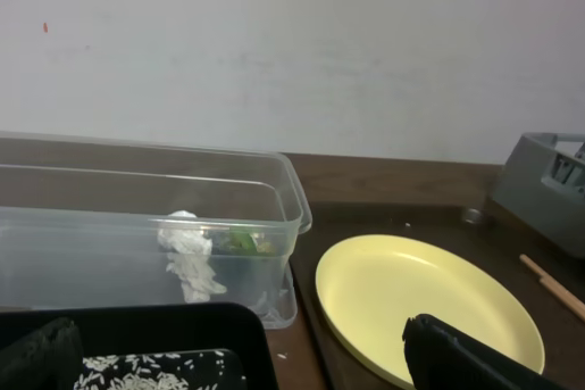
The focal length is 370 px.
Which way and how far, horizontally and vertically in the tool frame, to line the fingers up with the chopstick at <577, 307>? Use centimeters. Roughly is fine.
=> Go 32 cm right and 17 cm down.
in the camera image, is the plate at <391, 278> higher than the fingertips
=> Yes.
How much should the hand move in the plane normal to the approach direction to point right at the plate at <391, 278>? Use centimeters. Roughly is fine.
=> Shift 15 cm right and 15 cm down.
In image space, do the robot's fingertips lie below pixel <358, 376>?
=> No.
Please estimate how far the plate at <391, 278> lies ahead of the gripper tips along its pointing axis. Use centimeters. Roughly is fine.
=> About 23 cm along the axis.
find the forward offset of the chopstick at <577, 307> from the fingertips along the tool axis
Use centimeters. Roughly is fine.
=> 20 cm ahead.
